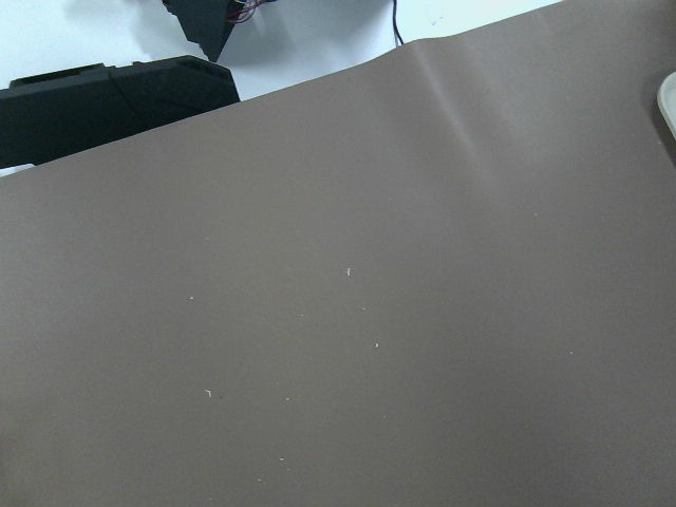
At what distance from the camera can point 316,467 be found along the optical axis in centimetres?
41.6

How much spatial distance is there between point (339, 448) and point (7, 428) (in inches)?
11.22

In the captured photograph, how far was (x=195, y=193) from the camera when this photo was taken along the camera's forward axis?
47.4cm

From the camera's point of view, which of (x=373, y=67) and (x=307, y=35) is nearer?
(x=373, y=67)

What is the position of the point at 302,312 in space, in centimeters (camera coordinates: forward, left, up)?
(44.8, 3.3, -5.1)

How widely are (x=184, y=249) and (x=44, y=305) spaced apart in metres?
0.13

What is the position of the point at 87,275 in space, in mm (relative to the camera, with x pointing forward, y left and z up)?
(453, 232, -17)

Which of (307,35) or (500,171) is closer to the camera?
(500,171)

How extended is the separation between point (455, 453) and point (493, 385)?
0.07 metres

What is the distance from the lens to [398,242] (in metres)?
0.47

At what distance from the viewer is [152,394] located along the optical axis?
428mm

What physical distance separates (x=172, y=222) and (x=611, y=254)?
0.42 m

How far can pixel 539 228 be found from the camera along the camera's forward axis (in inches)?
18.56

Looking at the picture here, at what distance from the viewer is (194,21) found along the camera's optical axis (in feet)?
1.83

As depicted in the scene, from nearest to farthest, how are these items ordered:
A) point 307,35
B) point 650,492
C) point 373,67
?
point 650,492, point 373,67, point 307,35

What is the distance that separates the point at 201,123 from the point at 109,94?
87 mm

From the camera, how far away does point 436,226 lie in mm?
470

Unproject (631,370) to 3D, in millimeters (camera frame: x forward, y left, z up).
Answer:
(440, -263, -102)

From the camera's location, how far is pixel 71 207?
46.8 centimetres

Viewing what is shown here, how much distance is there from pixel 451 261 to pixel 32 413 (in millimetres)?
395

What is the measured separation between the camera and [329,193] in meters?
0.48

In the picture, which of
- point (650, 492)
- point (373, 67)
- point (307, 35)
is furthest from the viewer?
point (307, 35)

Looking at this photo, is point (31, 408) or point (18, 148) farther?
point (18, 148)
